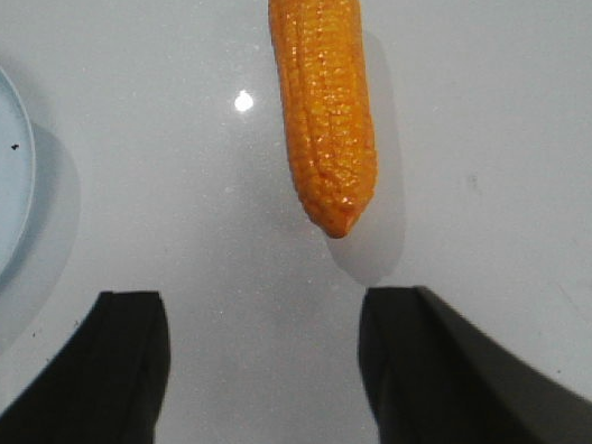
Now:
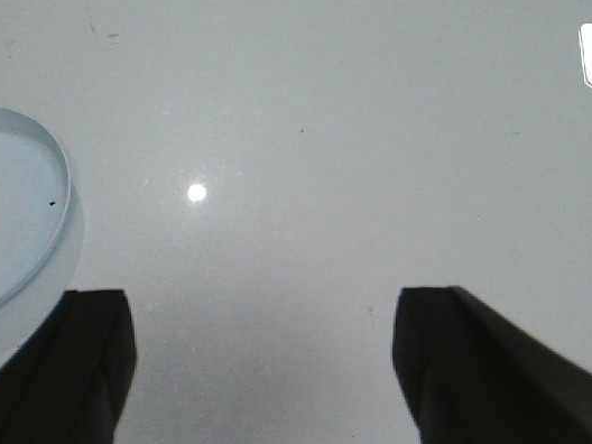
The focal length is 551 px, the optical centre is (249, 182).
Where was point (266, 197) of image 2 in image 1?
hidden
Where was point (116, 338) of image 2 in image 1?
on the gripper
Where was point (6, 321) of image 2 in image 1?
[13, 308]
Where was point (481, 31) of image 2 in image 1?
out of view
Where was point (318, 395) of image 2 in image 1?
hidden
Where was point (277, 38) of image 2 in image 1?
out of view
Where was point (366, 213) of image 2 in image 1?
[435, 51]
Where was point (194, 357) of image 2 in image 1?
[249, 300]
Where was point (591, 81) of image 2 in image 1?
out of view
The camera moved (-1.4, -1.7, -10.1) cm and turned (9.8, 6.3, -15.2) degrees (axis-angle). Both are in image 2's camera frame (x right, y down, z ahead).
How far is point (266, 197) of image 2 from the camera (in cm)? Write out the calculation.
In image 1: hidden, so can't triangulate
Depth by eye ≈ 40.2 cm
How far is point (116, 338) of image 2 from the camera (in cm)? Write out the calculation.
In image 1: it moves with the camera, so can't triangulate
Depth by eye ≈ 9.9 cm
